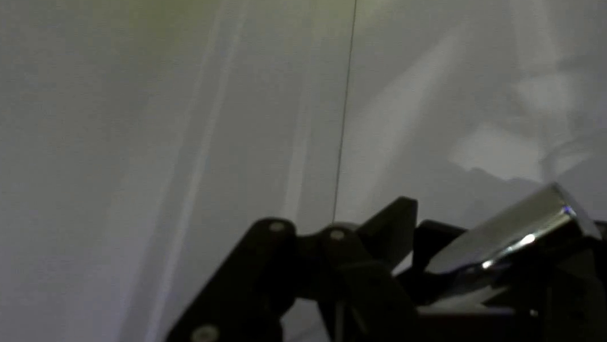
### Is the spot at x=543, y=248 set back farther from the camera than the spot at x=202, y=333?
Yep

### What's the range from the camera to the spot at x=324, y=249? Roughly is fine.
~5 in

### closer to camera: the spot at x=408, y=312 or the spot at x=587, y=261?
The spot at x=408, y=312

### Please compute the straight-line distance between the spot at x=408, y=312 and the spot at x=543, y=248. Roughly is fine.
~2 in

